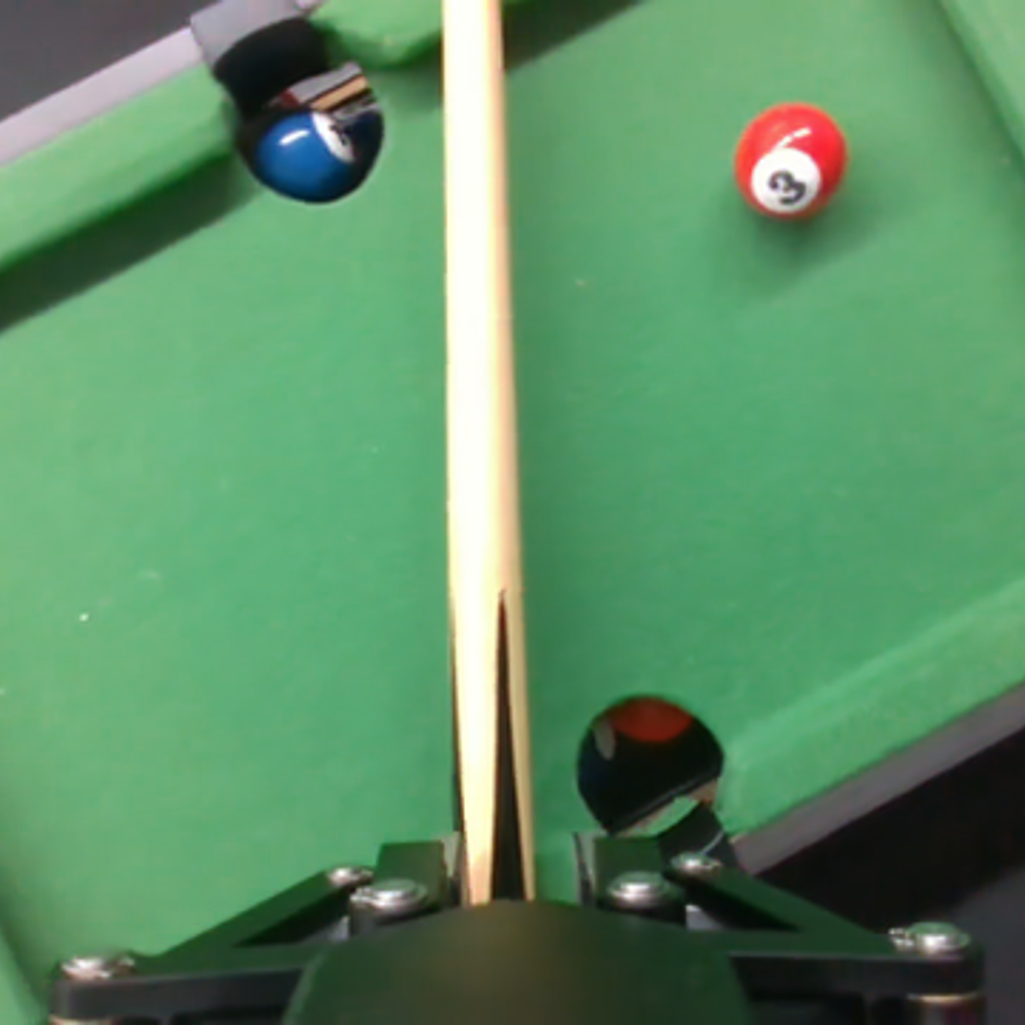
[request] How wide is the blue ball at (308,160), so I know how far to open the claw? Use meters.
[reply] Around 0.02 m, I'd say.
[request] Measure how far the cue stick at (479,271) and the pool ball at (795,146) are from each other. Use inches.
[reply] Approximately 3 in.
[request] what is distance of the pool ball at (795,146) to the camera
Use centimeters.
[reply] The pool ball at (795,146) sits about 29 cm away.
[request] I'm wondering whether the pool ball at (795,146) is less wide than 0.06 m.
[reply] yes
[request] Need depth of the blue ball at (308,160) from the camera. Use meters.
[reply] It's 0.31 m away.
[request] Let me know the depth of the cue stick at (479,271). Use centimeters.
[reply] Somewhere near 28 cm.
